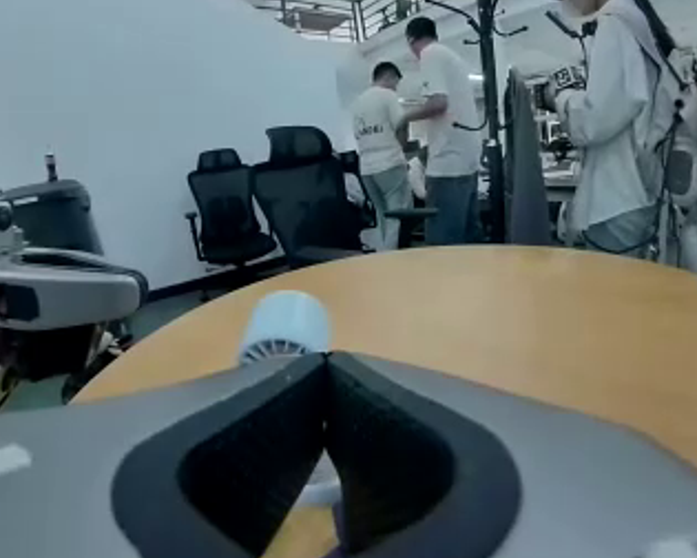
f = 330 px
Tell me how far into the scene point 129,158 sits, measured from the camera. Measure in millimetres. 1962
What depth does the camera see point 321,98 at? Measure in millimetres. 2973
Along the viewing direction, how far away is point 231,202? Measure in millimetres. 2382
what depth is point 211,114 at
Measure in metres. 2.282
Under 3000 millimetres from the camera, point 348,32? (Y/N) N.
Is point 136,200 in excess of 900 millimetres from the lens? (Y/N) Y.
